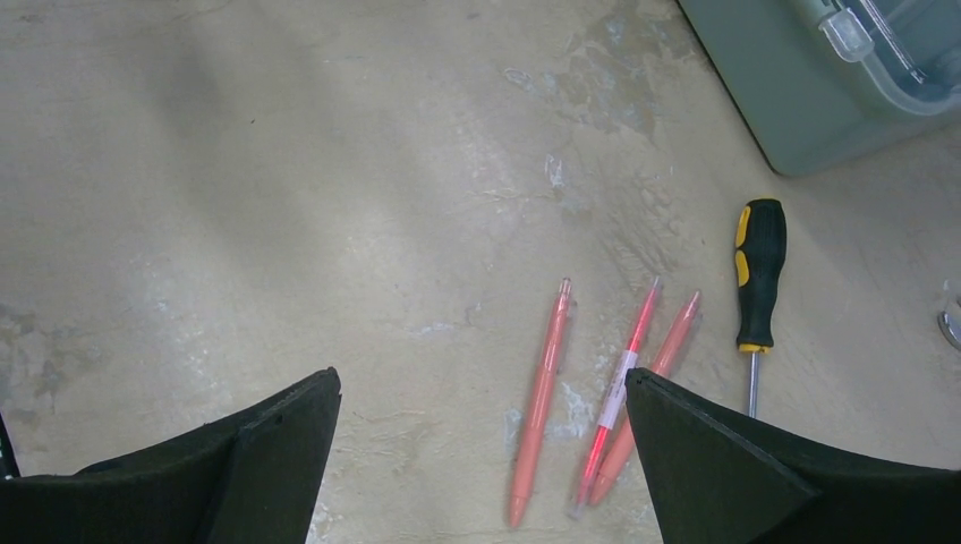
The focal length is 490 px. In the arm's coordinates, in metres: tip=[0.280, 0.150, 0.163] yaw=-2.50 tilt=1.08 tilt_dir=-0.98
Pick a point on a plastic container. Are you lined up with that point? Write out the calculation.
Plastic container: pixel (839, 68)
Where the gripper would land if it went straight down: (463, 389)
Gap right in the picture ~ 0.194 m
Gap up in the picture ~ 0.162 m
Picture right, in the arm's axes = (cos(yaw), sin(yaw)) = (cos(-2.50), sin(-2.50)) = (-0.801, -0.598)
Picture up, in the arm's axes = (-sin(yaw), cos(yaw)) = (0.598, -0.801)
Move = gap right * picture right + gap up * picture up = 0.194 * (-0.801, -0.598) + 0.162 * (0.598, -0.801) = (-0.059, -0.246) m
New position = tip + move = (0.280, 0.150) + (-0.059, -0.246) = (0.221, -0.096) m
Length of the move = sqrt((-0.059)**2 + (-0.246)**2) = 0.253 m
Lined up (within 0.02 m)? 0.253 >= 0.02, so no
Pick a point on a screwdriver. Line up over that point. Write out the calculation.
Screwdriver: pixel (762, 226)
Where the gripper would land if it went straight down: (463, 389)
Gap right in the picture ~ 0.187 m
Gap up in the picture ~ 0.100 m
Picture right, in the arm's axes = (cos(yaw), sin(yaw)) = (cos(-2.50), sin(-2.50)) = (-0.801, -0.598)
Picture up, in the arm's axes = (-sin(yaw), cos(yaw)) = (0.598, -0.801)
Move = gap right * picture right + gap up * picture up = 0.187 * (-0.801, -0.598) + 0.100 * (0.598, -0.801) = (-0.090, -0.192) m
New position = tip + move = (0.280, 0.150) + (-0.090, -0.192) = (0.190, -0.042) m
Length of the move = sqrt((-0.090)**2 + (-0.192)**2) = 0.212 m
Already lined up (within 0.02 m)? 0.212 >= 0.02, so no
